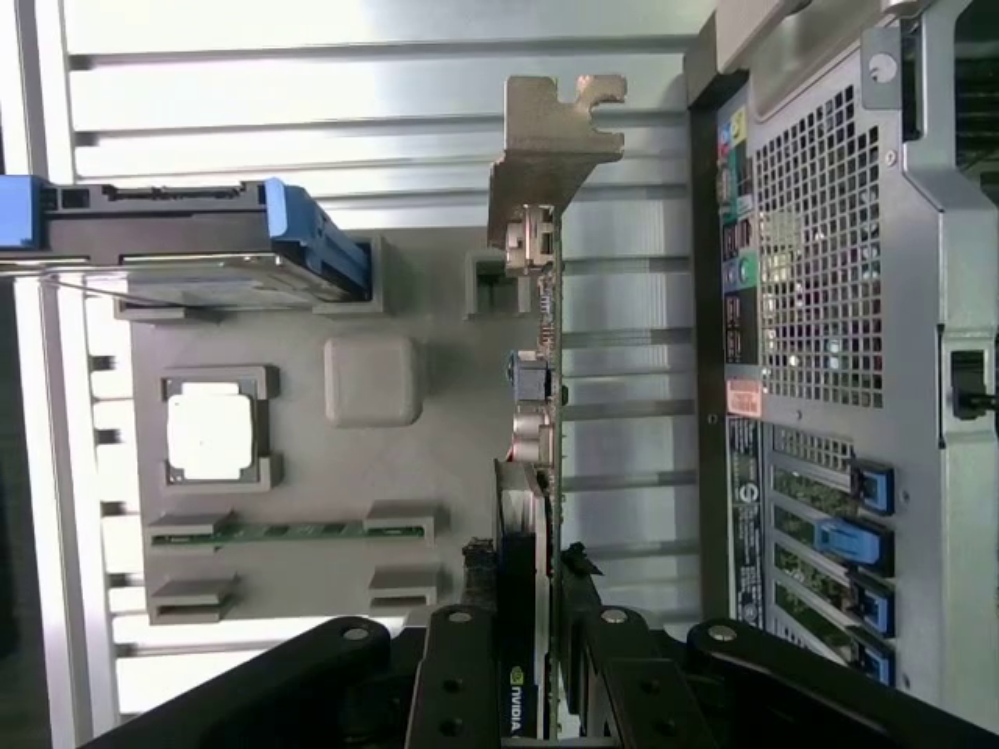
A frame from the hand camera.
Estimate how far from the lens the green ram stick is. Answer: It's roughly 31.2cm from the lens.
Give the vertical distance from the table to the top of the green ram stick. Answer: Its top is 3.3cm up.
